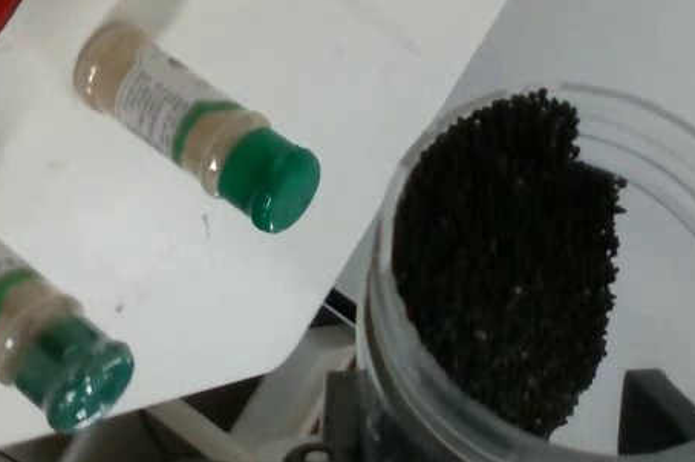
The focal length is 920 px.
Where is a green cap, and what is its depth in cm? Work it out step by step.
Position in the image: (271, 176)
Edges: (233, 151), (306, 206)
Size in pixels = √((306 - 233)² + (206 - 151)²) = 91 px
Actual size ≈ 3.6 cm
Distance = focal length × actual size / size in pixels = 920 × 3.6 / 91 = 36.4 cm
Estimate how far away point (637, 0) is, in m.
0.861
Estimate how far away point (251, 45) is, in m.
0.468
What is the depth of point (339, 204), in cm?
69.4
